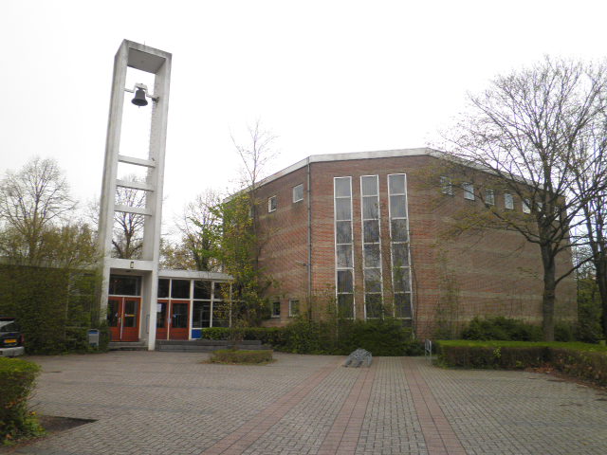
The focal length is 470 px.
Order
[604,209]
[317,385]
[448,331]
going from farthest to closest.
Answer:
[448,331] > [604,209] > [317,385]

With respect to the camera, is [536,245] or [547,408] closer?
[547,408]

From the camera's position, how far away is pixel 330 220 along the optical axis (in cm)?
2452

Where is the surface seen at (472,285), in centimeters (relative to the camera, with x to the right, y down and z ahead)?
(841, 290, 2350)

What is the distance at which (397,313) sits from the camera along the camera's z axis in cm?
2214

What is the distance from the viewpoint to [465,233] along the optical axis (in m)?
23.7

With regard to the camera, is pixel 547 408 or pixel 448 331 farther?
pixel 448 331

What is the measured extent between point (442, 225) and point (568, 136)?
7633 mm

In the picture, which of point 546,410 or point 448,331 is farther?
point 448,331

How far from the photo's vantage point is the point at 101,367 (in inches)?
597

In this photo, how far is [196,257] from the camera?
34.4m

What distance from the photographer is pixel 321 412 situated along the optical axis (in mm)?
8531

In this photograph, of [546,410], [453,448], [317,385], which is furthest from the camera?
[317,385]

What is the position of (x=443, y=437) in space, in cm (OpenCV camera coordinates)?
(203, 304, 685)

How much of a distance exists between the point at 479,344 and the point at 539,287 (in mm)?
13315

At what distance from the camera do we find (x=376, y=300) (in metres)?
22.4

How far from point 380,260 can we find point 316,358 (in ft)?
19.8

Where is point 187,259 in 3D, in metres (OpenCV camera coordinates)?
(-9.05, 2.48, 36.88)

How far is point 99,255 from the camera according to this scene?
2064 centimetres

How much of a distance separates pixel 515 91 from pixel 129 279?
1960 cm

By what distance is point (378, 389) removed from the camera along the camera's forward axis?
11406 millimetres

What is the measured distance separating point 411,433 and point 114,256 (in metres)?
32.9

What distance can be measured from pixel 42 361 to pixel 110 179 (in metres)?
8.98
